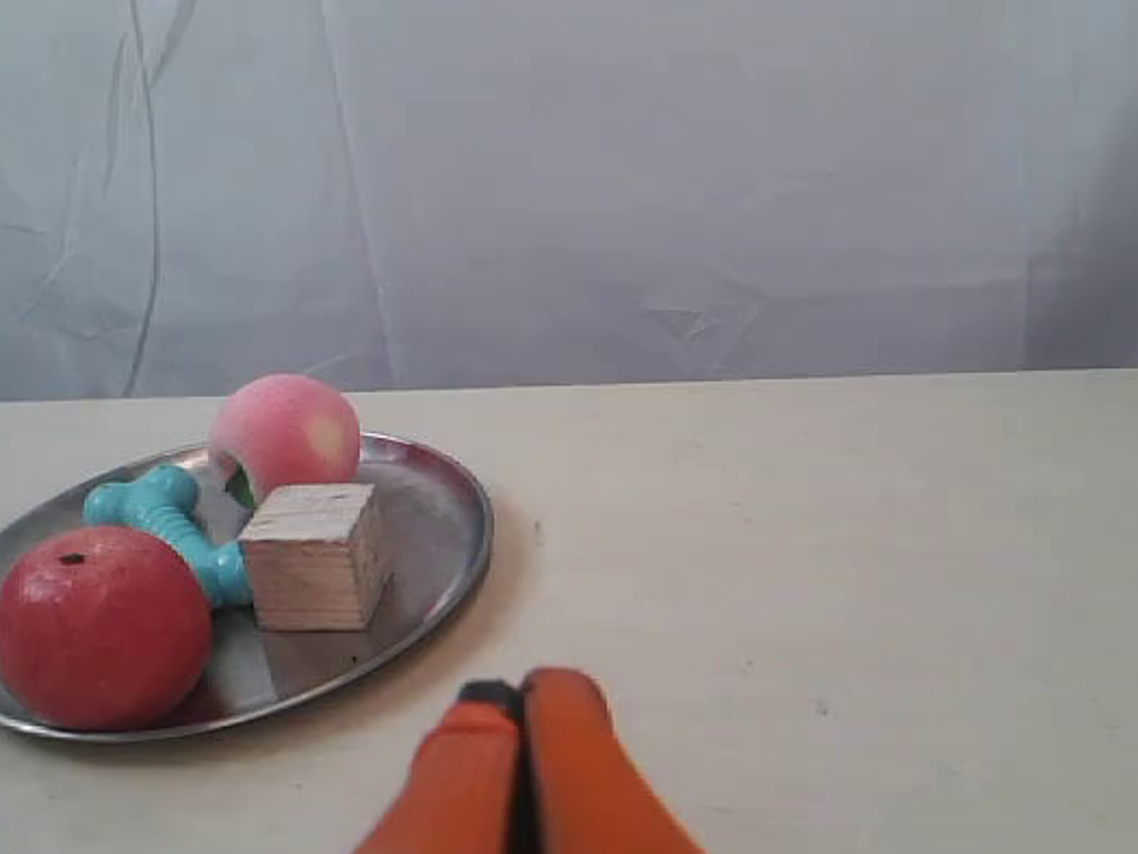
Would you say the red apple ball or the turquoise bone is farther from the camera?
The turquoise bone, by depth.
Tell me how wide the wooden cube is.
6.5 cm, roughly.
From the camera, how far is the wooden cube?
Maybe 47.3 cm.
Range to the steel plate?
Maybe 53.1 cm.
